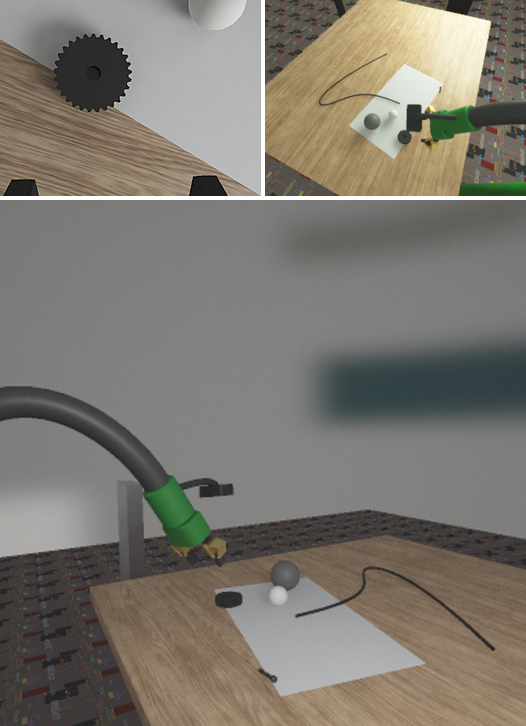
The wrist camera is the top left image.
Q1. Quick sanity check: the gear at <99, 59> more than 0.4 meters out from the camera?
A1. No

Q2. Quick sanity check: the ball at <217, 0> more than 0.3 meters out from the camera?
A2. No

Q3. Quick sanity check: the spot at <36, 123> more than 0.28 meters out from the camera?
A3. No

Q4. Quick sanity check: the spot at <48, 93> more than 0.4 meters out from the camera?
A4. No

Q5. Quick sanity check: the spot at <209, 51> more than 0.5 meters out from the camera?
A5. No

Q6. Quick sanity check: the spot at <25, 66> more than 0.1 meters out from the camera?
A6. Yes

